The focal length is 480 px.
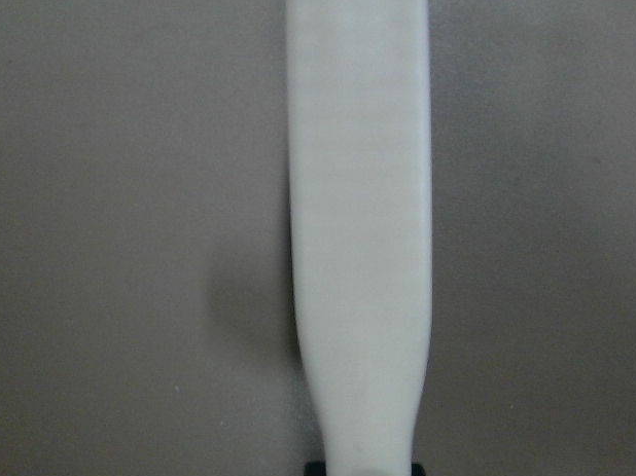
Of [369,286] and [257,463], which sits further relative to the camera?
[257,463]

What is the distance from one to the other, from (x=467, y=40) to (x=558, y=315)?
4.95 inches

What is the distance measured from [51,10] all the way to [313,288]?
195 millimetres

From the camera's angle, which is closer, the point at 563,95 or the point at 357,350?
the point at 357,350

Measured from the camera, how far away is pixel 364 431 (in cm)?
12.5

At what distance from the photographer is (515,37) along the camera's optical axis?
0.205 m

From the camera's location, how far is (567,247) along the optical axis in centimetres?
20.5

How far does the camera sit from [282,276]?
213 millimetres

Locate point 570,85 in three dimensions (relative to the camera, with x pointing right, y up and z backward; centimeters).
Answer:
(10.9, 6.6, -20.4)

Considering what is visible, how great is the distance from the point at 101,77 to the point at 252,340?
13.9 centimetres

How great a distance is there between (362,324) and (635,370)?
0.495 ft

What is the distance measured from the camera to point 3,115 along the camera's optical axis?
22.2cm

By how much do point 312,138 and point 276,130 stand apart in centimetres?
9.3

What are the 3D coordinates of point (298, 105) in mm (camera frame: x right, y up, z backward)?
(-5, 35, -126)

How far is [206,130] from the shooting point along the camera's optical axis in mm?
215

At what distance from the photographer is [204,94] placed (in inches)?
8.48

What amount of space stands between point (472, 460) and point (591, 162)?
0.455ft

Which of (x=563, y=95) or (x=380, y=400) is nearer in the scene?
(x=380, y=400)

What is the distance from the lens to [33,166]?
0.221 m

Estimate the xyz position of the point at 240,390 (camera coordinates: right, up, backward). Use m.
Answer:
(-0.035, -0.068, -0.214)

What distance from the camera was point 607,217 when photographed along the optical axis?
20.3 centimetres
